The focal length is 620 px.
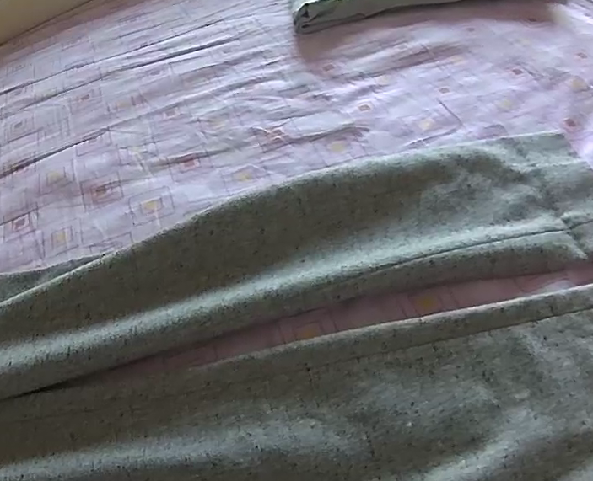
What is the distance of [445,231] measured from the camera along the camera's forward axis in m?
0.440

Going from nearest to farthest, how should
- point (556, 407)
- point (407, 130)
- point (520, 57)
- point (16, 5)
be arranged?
1. point (556, 407)
2. point (407, 130)
3. point (520, 57)
4. point (16, 5)

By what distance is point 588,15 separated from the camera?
641 mm

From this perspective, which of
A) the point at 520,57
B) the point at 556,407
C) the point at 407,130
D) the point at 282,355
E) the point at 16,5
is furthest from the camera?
the point at 16,5

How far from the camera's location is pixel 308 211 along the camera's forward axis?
1.500 feet

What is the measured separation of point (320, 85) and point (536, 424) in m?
0.380

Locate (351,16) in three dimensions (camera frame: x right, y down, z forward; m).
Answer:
(0.066, -0.249, 0.664)

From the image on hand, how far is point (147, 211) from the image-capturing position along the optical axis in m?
0.509

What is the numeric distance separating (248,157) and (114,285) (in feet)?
0.567

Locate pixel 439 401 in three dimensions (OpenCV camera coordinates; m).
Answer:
(0.085, 0.091, 0.354)

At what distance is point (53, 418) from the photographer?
387 mm

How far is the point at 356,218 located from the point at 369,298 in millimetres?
70

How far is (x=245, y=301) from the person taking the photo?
401mm

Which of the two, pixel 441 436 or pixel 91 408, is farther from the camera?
pixel 91 408

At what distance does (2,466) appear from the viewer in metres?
0.364

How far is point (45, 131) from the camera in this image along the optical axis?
2.062 feet

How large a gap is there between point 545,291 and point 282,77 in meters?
0.339

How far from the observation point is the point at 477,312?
38.1cm

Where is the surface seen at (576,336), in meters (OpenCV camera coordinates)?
(0.175, 0.052, 0.359)

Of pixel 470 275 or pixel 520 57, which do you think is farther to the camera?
pixel 520 57

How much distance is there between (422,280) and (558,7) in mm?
454

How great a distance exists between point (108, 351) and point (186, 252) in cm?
9.1

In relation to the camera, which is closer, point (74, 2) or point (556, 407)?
point (556, 407)
